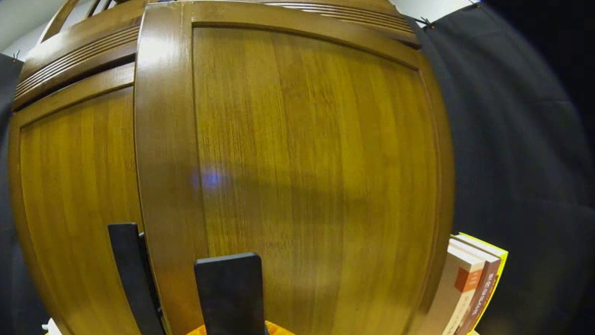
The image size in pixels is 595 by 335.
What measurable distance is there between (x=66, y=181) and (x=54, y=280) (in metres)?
0.171

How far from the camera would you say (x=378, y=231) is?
21.9 cm

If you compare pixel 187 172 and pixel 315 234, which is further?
pixel 315 234

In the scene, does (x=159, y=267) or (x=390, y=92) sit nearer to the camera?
(x=159, y=267)

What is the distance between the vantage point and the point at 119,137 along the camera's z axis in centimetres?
18.8

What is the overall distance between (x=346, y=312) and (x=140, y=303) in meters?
0.215

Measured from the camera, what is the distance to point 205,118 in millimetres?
173

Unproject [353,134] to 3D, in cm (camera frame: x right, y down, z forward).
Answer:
(5.1, -3.4, 21.2)

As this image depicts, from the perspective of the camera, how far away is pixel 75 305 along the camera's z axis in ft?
0.546

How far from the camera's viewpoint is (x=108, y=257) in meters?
0.180

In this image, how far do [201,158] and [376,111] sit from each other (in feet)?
0.541

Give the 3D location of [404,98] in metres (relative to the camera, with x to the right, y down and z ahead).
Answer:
(0.115, -0.085, 0.228)

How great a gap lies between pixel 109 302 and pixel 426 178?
0.402m

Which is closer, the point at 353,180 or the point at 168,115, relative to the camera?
the point at 168,115

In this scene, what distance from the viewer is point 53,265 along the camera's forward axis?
0.162 metres

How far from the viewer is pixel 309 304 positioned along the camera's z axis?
0.198 meters

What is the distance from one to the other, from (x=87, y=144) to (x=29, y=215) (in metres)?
0.153

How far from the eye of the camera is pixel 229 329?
9.2 centimetres

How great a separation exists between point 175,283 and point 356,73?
26.0 centimetres

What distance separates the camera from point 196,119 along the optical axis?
0.172 meters

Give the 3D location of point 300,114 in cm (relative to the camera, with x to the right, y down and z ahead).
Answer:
(0.5, -5.0, 19.8)
